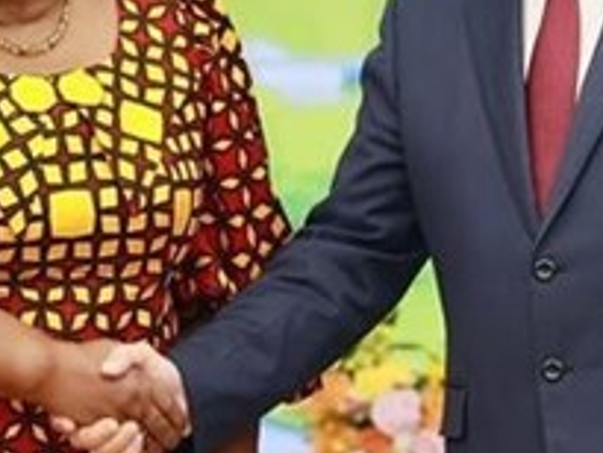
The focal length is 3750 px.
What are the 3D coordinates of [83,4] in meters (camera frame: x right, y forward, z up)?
(-0.23, 3.89, 0.23)

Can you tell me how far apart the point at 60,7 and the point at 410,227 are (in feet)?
1.67

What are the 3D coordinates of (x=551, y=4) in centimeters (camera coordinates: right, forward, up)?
(26, 393, 23)

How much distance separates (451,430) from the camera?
3.95 meters

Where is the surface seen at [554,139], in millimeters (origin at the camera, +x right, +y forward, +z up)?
(262, 3883, 90)

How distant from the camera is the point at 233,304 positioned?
4002mm

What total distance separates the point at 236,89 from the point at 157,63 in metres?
0.13

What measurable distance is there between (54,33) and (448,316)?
0.52 m

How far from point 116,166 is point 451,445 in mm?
496

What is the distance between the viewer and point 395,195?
13.5 feet

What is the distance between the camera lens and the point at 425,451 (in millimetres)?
5225

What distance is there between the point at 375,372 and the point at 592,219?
4.84 feet

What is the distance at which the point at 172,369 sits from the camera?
3844 millimetres

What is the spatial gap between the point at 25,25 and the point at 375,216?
490mm

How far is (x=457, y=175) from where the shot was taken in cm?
393

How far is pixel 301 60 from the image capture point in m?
6.15

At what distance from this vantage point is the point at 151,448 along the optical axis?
3833 mm

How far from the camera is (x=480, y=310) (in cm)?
389
